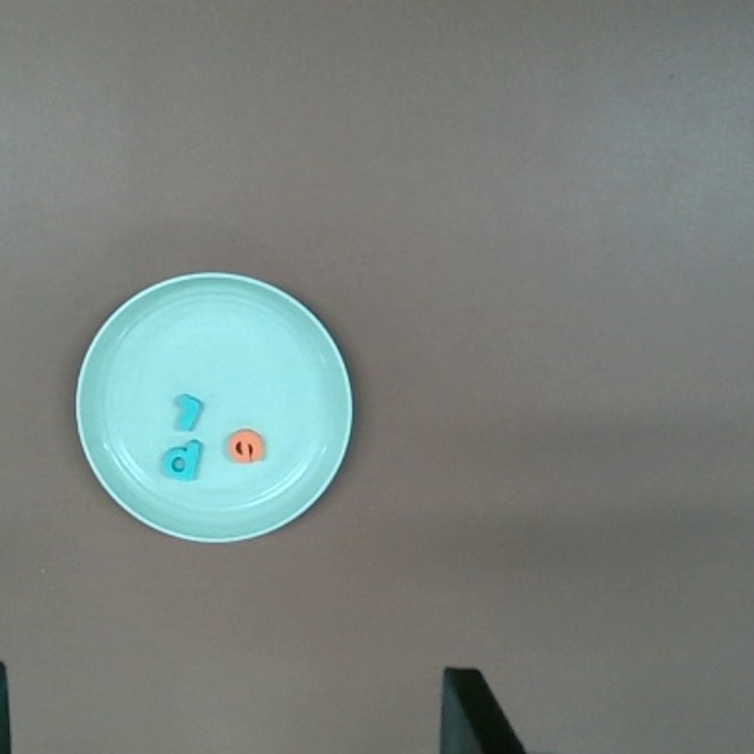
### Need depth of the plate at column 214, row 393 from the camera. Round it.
55 centimeters

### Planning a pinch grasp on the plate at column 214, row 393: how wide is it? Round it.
20 centimeters

